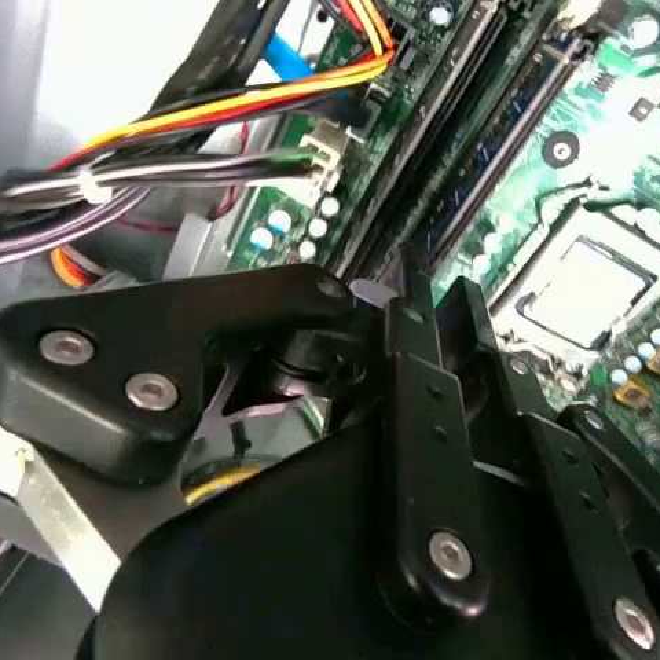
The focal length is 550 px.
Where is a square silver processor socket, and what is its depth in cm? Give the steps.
Pixel: (594, 274)
Endpoints: (537, 352), (632, 229)
Size in pixels = √((632 - 537)² + (352 - 229)²) = 155 px
Real size ≈ 5.6 cm
Depth = focal length · real size / size in pixels = 550 · 5.6 / 155 = 19.9 cm
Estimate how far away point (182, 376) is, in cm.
7.7
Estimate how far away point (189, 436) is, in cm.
7.2
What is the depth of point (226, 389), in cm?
9.9
